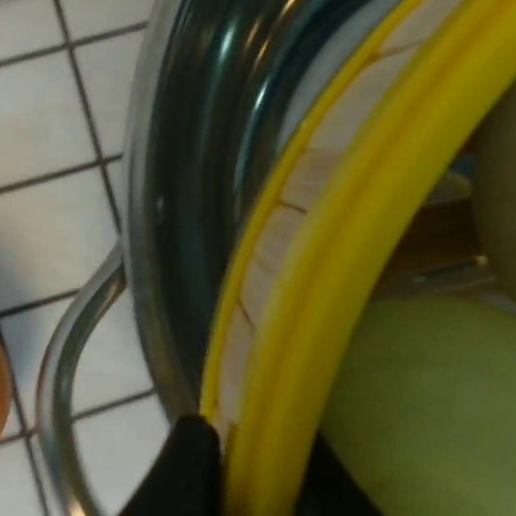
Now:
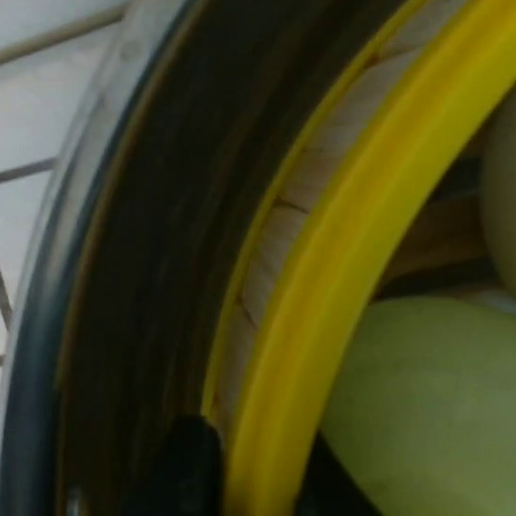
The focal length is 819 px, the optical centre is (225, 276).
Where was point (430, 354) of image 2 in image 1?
moved
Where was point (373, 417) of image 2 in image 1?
moved
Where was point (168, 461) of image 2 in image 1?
on the gripper
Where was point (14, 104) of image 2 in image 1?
out of view
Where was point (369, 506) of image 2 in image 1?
on the gripper
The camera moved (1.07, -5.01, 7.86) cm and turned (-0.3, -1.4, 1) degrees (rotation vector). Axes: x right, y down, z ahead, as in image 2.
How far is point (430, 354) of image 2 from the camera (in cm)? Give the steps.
Match in image 1: it moved, so can't triangulate
Estimated depth ≈ 11.0 cm
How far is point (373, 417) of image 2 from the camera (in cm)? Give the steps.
Match in image 1: it moved, so can't triangulate
Estimated depth ≈ 10.6 cm
